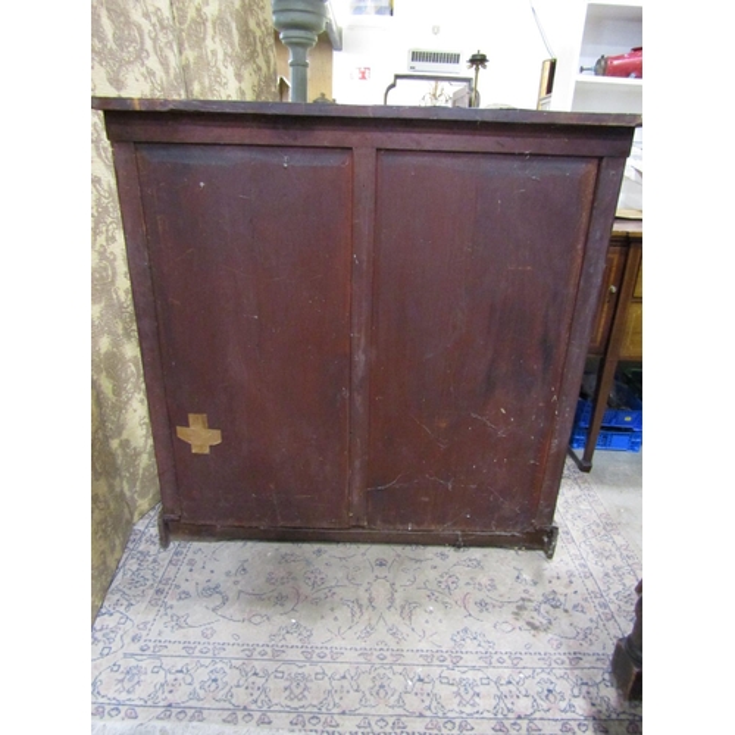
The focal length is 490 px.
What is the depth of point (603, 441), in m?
1.823
